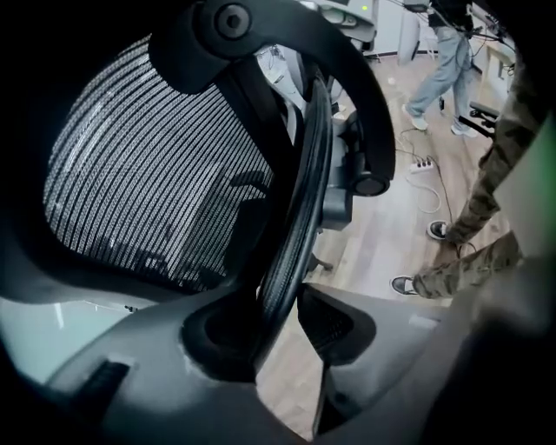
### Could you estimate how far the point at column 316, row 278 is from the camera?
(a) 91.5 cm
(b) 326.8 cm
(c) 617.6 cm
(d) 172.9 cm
a

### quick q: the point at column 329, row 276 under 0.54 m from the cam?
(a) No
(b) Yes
a

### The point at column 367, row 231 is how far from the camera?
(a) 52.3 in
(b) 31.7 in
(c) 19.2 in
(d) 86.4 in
b

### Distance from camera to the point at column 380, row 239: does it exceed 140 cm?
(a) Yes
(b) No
b

